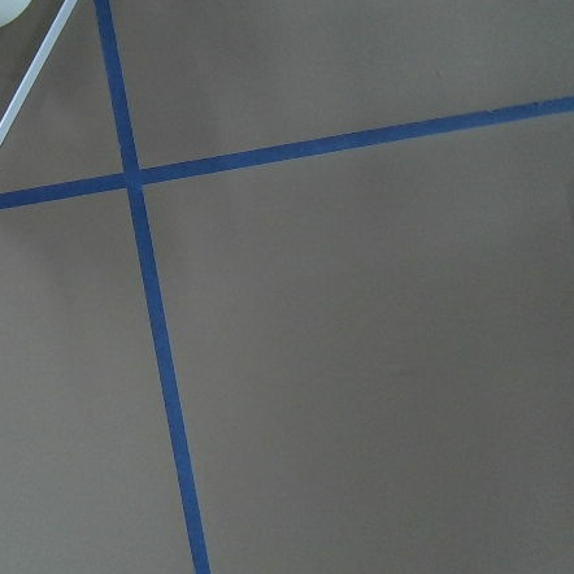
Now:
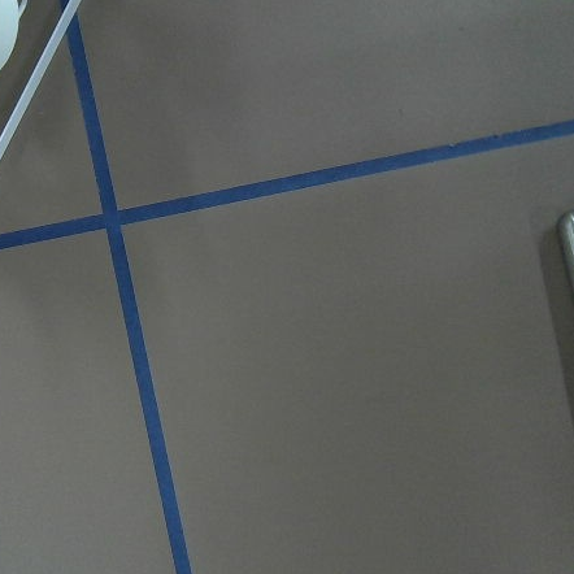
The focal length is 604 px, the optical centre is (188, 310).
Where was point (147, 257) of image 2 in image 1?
[168, 219]
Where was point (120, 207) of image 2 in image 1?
[141, 165]
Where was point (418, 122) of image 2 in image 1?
[456, 86]
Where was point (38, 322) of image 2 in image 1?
[53, 284]
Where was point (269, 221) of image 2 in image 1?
[297, 185]
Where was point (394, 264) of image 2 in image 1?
[425, 234]
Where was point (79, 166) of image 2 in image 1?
[100, 122]
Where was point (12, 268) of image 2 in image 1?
[28, 226]
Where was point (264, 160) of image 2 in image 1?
[293, 121]
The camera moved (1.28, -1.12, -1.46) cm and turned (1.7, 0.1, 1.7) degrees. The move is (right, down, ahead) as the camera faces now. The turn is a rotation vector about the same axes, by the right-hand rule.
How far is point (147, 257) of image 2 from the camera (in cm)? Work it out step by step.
Same point in image 1: (168, 219)
Lens distortion: small
Corrected for the turn = (168, 219) rotated by (-1.7, -0.1, -1.7) degrees = (165, 238)
Parallax in y = 238 − 257 = -19 px
Pixels from centre = 238 − 310 = -72 px
Depth = (focal length × move down − pixels from centre × move ahead) ÷ parallax = (604 × (-1.12) − (-72) × (-1.46)) ÷ (-19) = (-676.48 − 105.12) ÷ (-19) = -781.6 ÷ (-19) = 41.1 cm
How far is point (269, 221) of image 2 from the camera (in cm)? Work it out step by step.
Same point in image 1: (297, 185)
Lens distortion: small
Corrected for the turn = (297, 185) rotated by (-1.7, -0.1, -1.7) degrees = (292, 200)
Parallax in x = 292 − 269 = 23 px
Pixels from centre = 292 − 188 = 104 px
Depth = (focal length × move right − pixels from centre × move ahead) ÷ parallax = (604 × 1.28 − 104 × (-1.46)) ÷ 23 = (773.12 − (-151.84)) ÷ 23 = 924.96 ÷ 23 = 40.2 cm
